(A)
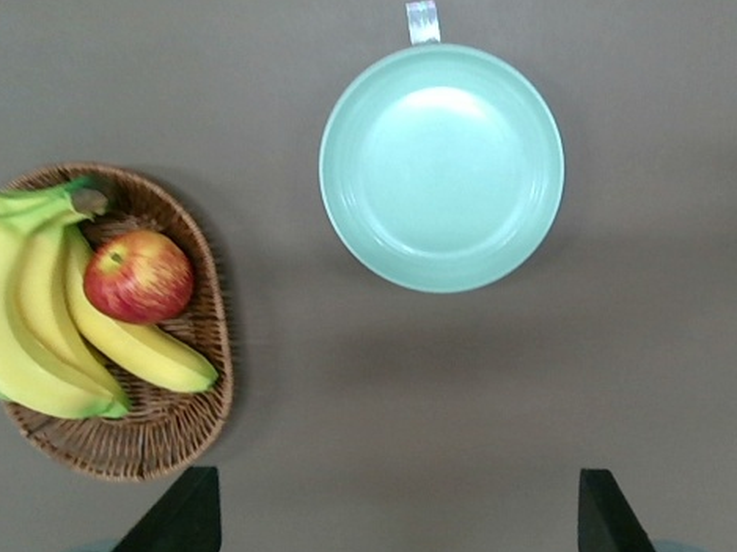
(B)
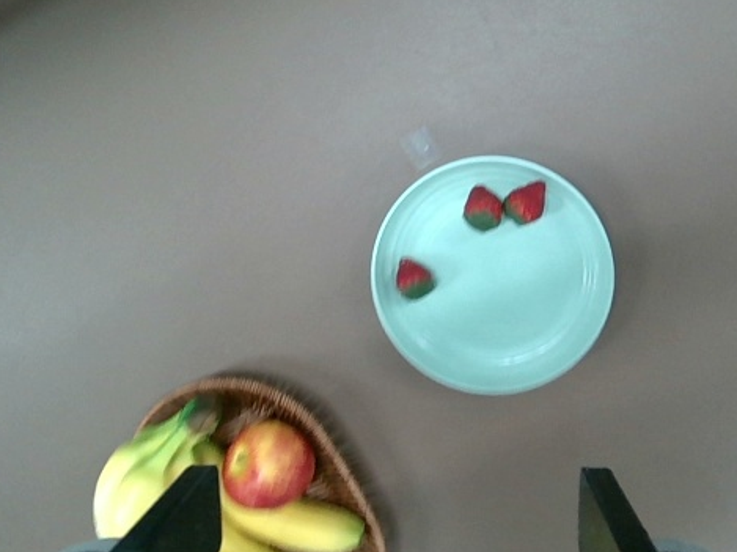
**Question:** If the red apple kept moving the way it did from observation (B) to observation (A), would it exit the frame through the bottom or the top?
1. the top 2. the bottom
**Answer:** 1.

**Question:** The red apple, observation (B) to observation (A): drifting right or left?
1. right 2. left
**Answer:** 2.

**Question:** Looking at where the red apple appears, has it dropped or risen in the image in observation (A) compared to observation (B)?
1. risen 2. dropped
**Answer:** 1.

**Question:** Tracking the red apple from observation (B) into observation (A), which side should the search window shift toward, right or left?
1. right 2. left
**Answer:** 2.

